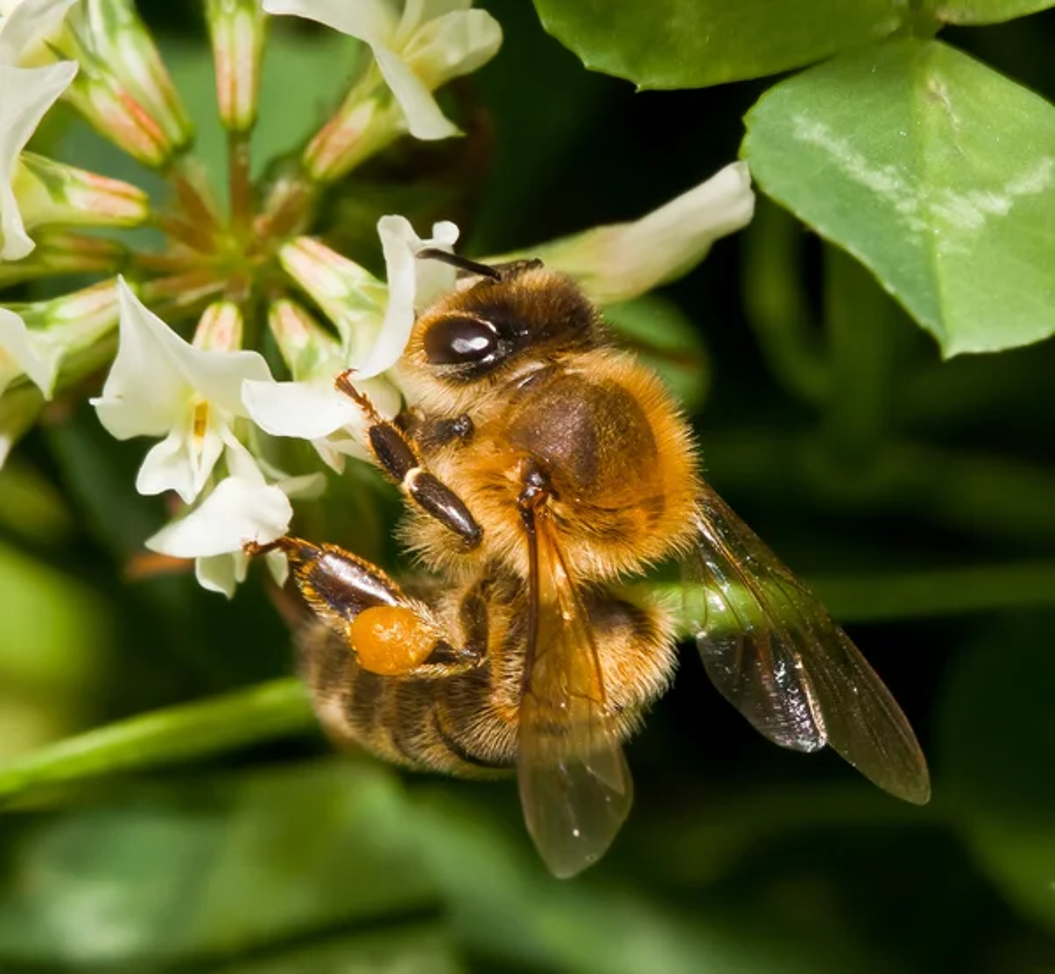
What is the maximum extent of the honeybee @ (554, 577)?
I make the honeybee @ (554, 577) about 0.015 metres.
What's the z-distance of the orange pollen ball @ (391, 640) from the camera?
0.058 metres.
